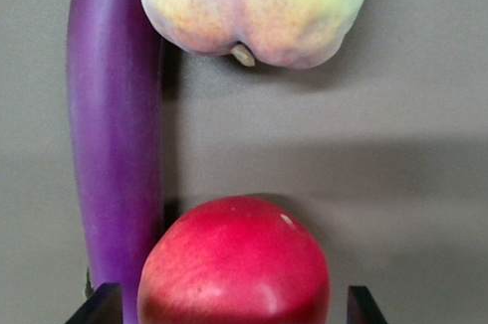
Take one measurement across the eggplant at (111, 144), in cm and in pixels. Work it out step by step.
Real size: about 3.8 cm
Edge pixels: (72, 144), (160, 144)
Apparent size = 160 - 72 = 88 px
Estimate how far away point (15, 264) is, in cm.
22.4
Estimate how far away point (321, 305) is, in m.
0.154
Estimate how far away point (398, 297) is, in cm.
19.5
